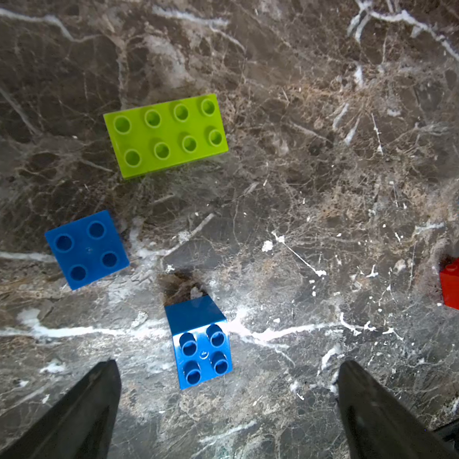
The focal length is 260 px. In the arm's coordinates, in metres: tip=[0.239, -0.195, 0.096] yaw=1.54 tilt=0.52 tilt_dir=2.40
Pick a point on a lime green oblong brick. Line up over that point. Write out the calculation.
Lime green oblong brick: pixel (161, 136)
Where the gripper would land: (190, 313)
Offset right in the image ≈ -0.013 m
Offset up in the image ≈ 0.095 m
Image right, in the arm's axes = (cos(yaw), sin(yaw)) = (cos(1.54), sin(1.54)) = (0.031, 1.000)
Image up, in the arm's axes = (-sin(yaw), cos(yaw)) = (-1.000, 0.031)
Move = offset right × image right + offset up × image up = -0.013 × (0.031, 1.000) + 0.095 × (-1.000, 0.031) = (-0.095, -0.010) m
Goal = tip + move = (0.239, -0.195) + (-0.095, -0.010) = (0.144, -0.205) m
Length of the move = √((-0.095)² + (-0.010)²) = 0.096 m
Lined up before moving (within 0.02 m)? 0.096 ≥ 0.02, so no
